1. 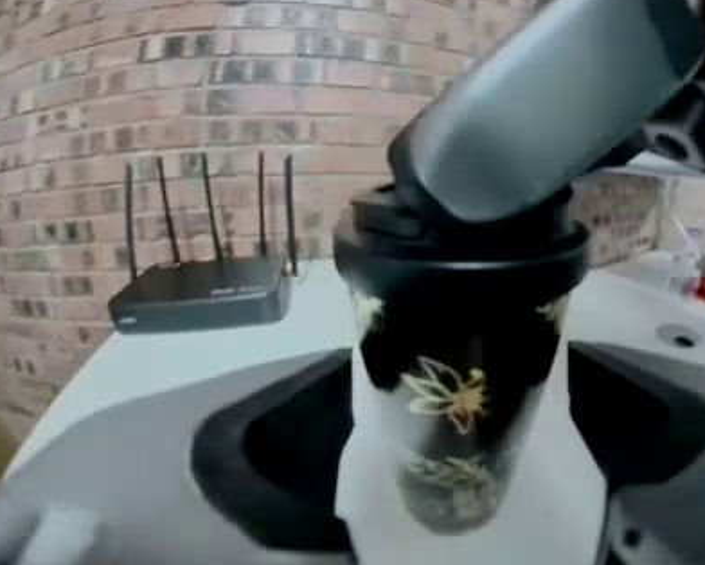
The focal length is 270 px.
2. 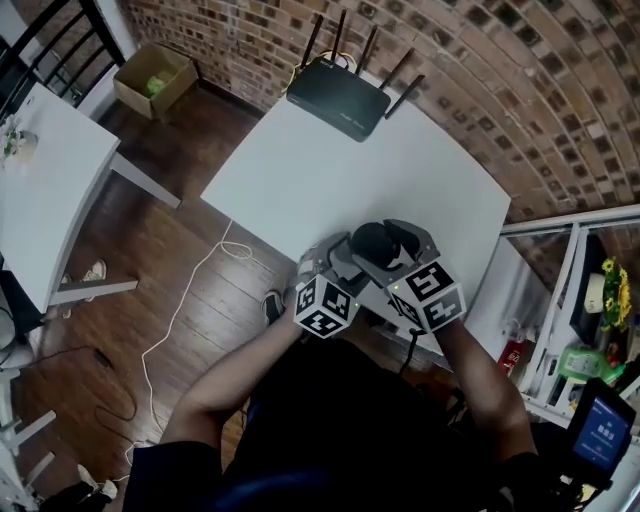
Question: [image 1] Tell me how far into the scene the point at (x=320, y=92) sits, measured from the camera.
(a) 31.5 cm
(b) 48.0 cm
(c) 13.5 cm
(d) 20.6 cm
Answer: (b) 48.0 cm

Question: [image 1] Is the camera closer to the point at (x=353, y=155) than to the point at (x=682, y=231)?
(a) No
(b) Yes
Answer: (b) Yes

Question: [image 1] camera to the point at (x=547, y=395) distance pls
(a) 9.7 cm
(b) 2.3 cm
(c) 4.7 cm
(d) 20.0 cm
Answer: (d) 20.0 cm

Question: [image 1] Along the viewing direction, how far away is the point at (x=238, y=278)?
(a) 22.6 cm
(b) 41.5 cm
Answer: (b) 41.5 cm

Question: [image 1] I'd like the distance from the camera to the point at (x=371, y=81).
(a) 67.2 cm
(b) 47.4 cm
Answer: (b) 47.4 cm

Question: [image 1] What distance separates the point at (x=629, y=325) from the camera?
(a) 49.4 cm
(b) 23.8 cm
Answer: (b) 23.8 cm

